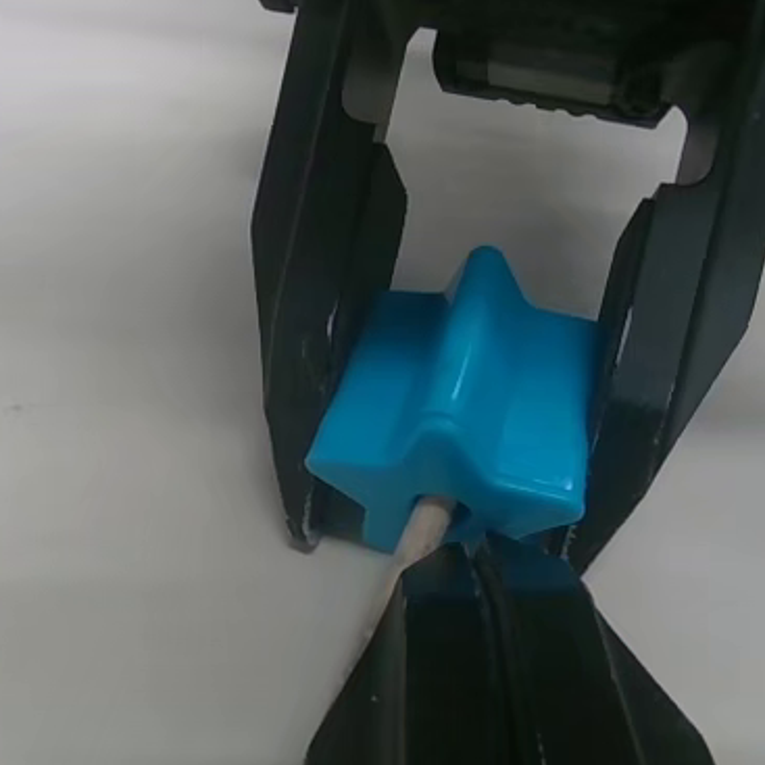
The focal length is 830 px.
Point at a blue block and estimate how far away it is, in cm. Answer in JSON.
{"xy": [455, 422], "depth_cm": 8.8}
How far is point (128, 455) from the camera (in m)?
0.12
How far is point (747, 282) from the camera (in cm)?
9.5
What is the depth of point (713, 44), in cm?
10.3
